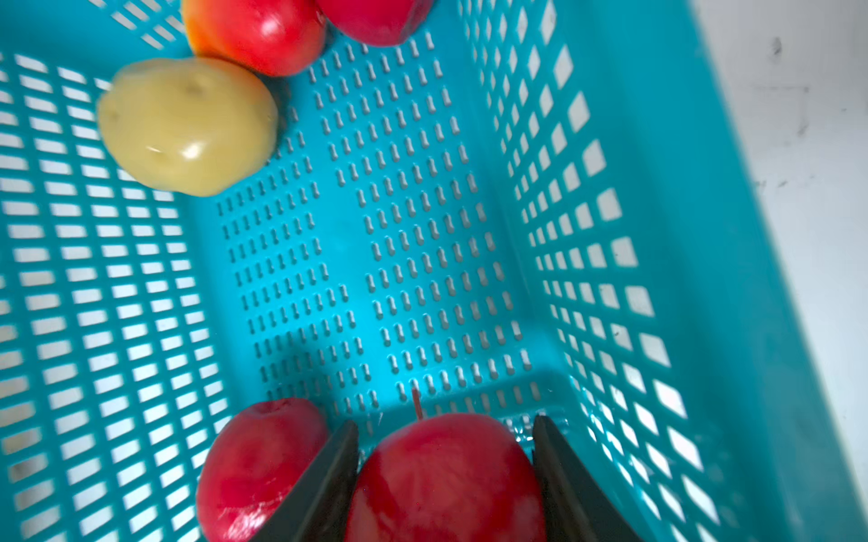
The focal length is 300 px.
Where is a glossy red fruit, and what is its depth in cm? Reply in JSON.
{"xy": [266, 35], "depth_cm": 14.5}
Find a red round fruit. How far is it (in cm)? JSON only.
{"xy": [447, 478], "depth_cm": 7.3}
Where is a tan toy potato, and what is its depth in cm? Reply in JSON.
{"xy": [185, 115], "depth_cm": 14.4}
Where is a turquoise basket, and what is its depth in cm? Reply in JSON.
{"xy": [492, 235], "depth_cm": 16.0}
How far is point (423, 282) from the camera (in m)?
0.170
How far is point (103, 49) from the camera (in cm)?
17.4
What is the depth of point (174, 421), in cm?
16.5
